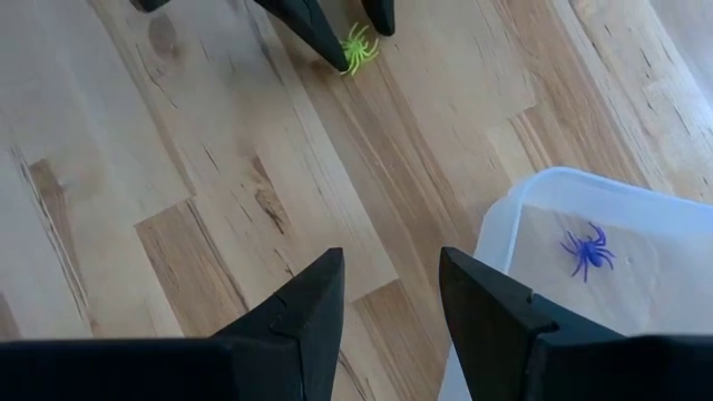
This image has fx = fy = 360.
- For a robot that picked up the purple spider located at x=591, y=252, which way would it carry it to reach the yellow-green plastic spider located at x=360, y=55, left or right in the frame?
- left
- Hey, if I nudge the gripper 100 mm forward, are the fingertips going to end up short of the yellow-green plastic spider located at x=360, y=55? Return a boolean.
- true
- Does forward motion of 200 mm put the gripper's fingertips on the far side of the point level with the purple spider located at x=591, y=252? Return a boolean.
- true
- If the robot picked up the purple spider located at x=591, y=252 and carried it over to the yellow-green plastic spider located at x=360, y=55, would it move up or down in the image?
- up
